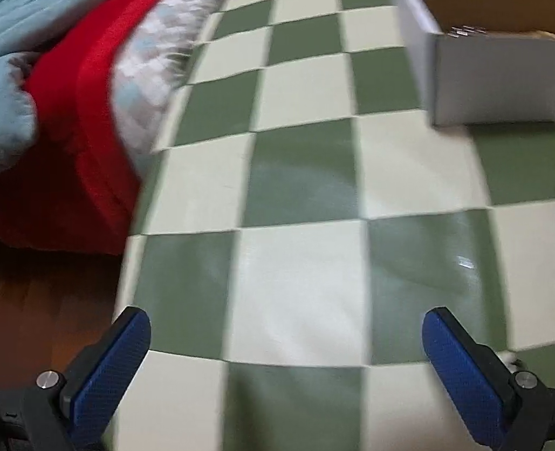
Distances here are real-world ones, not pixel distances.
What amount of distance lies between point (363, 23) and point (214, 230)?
234 millimetres

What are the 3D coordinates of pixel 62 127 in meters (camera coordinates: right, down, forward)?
(-0.273, -0.121, 0.340)

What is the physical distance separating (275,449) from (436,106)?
21.0cm

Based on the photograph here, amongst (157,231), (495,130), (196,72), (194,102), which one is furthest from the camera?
(196,72)

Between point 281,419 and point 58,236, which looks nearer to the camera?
point 281,419

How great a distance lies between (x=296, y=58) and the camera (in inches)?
10.36

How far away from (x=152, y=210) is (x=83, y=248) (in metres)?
0.45

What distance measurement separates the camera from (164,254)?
0.693ft

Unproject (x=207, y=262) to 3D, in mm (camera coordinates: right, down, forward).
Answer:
(-42, 23, 198)

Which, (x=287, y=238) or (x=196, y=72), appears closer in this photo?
(x=287, y=238)

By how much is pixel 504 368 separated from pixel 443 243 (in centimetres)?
9.9

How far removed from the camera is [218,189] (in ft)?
0.72

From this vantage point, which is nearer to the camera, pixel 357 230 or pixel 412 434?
pixel 412 434

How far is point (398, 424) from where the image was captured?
12.7 centimetres

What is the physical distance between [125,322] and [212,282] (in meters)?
0.10

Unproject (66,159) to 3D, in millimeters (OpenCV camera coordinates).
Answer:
(-290, -86, 380)

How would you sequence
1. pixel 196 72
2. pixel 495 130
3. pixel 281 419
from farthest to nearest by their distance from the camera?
1. pixel 196 72
2. pixel 495 130
3. pixel 281 419

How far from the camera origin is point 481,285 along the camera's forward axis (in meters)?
0.14

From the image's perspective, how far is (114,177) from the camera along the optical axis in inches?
14.90

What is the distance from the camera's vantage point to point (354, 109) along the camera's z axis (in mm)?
217

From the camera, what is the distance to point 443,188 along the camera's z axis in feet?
0.56

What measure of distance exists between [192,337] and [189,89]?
0.747 feet

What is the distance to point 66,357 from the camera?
0.72 metres
